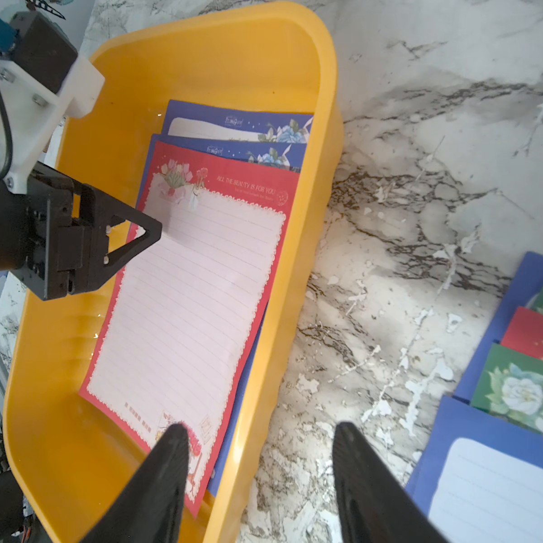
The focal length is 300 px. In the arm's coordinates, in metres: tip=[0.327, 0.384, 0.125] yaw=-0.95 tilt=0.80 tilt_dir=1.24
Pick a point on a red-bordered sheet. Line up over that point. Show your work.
Red-bordered sheet: at (193, 289)
Where the gripper would land: (347, 382)
Error right in the picture: about -0.122 m
Error up in the picture: about 0.060 m
Picture right, in the arm's axes = (cos(yaw), sin(yaw)) = (cos(-0.95), sin(-0.95)) = (0.582, -0.813)
Picture up, in the arm's axes = (-sin(yaw), cos(yaw)) = (0.813, 0.582)
Move = error right * picture right + error up * picture up = -0.122 * (0.582, -0.813) + 0.060 * (0.813, 0.582) = (-0.022, 0.134) m
Goal = tip + move = (0.327, 0.384) + (-0.022, 0.134) = (0.305, 0.518) m
Length of the move = sqrt((-0.022)^2 + 0.134^2) = 0.136 m
Lined up before the move (within 0.02 m)? 0.136 >= 0.02, so no
